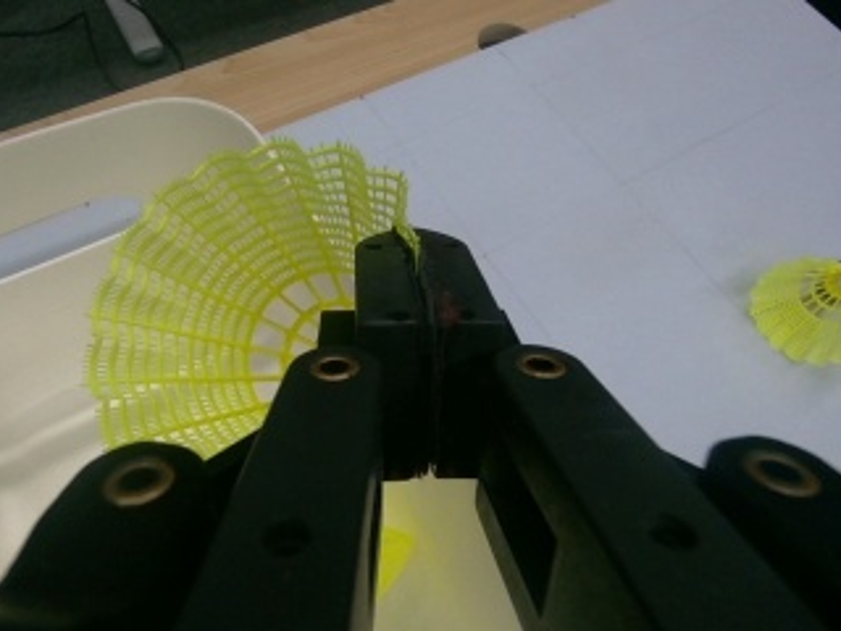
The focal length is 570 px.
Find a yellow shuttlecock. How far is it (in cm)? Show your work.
Position in the image: (816, 306)
Endpoints: (814, 258), (814, 364)
Size in the image = 364 - 258 = 106 px
Real size ~ 6.2 cm
Distance = focal length * real size / size in the image = 570 * 6.2 / 106 = 33.3 cm
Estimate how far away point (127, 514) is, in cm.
5.7
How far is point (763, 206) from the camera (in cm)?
39.5
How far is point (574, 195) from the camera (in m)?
0.387
